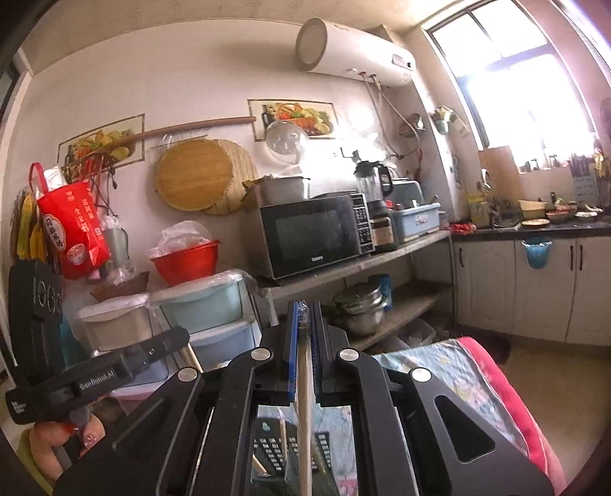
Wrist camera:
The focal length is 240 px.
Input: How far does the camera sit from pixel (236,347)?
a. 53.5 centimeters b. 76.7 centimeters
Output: b
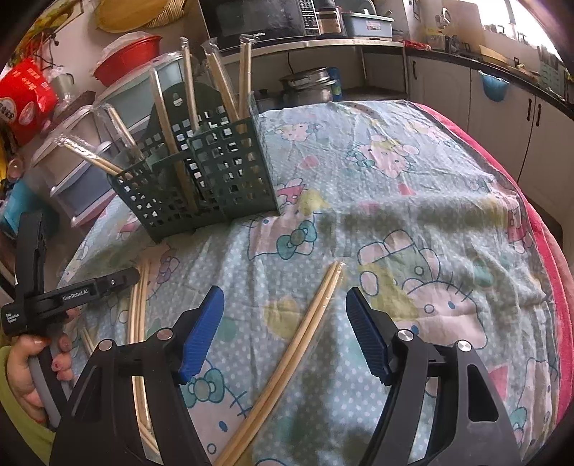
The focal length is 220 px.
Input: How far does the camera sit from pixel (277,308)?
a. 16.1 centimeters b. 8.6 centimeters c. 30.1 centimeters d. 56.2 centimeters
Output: a
